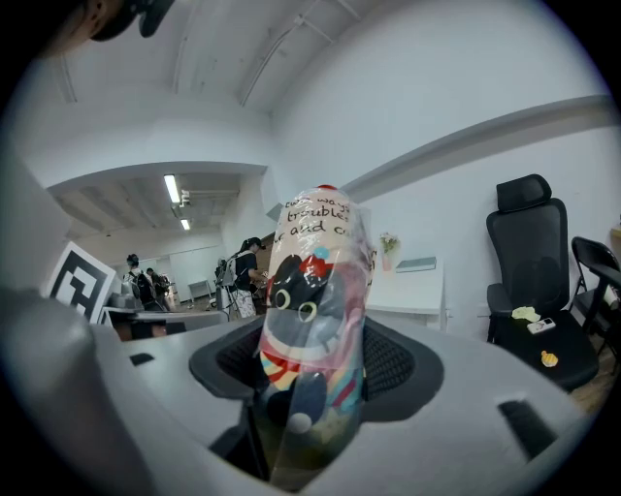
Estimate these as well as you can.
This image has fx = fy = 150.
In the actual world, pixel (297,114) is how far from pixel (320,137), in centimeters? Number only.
54.1
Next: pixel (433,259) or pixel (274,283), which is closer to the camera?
pixel (274,283)
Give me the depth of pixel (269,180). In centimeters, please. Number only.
164.4
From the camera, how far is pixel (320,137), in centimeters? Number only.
115.0
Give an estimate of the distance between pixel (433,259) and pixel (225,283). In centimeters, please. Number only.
201.8
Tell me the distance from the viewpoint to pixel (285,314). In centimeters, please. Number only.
6.9
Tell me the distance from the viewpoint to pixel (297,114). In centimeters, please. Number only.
129.6
